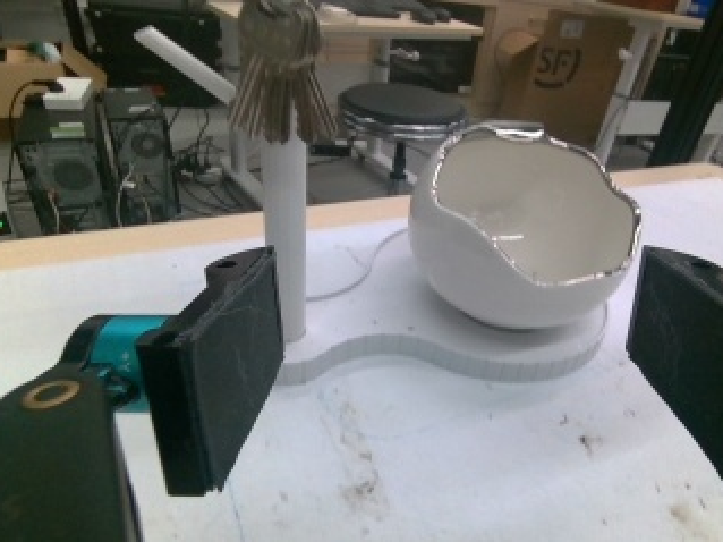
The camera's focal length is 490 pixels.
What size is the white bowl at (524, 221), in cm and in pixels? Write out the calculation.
True size ≈ 12.1 cm
Edge pixels: (420, 179), (619, 279)
Apparent size = √((619 - 420)² + (279 - 179)²) = 223 px
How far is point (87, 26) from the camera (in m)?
2.232
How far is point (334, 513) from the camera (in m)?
0.209
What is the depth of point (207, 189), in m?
1.779
